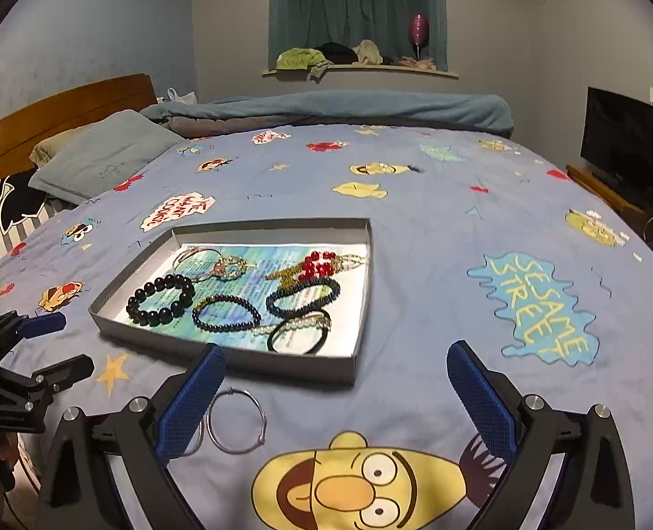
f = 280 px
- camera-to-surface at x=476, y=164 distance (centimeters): 59.1
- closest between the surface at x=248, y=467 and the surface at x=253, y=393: surface at x=248, y=467
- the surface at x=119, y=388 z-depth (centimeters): 18.8
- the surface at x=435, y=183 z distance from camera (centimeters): 48.7
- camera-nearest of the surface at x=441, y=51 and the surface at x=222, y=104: surface at x=222, y=104
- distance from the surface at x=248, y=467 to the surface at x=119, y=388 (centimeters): 15.2
